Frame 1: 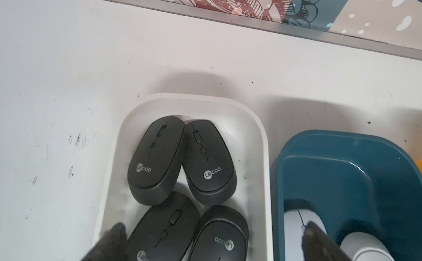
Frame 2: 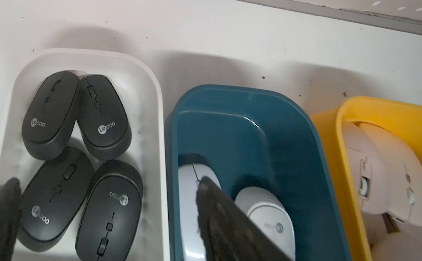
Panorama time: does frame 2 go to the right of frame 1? yes
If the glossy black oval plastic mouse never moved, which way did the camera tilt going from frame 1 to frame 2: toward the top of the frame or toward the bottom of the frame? toward the bottom of the frame
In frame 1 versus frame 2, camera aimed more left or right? left
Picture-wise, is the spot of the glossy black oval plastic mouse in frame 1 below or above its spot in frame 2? below
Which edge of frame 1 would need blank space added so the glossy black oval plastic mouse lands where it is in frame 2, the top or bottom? bottom
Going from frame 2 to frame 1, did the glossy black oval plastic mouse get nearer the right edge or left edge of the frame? right edge
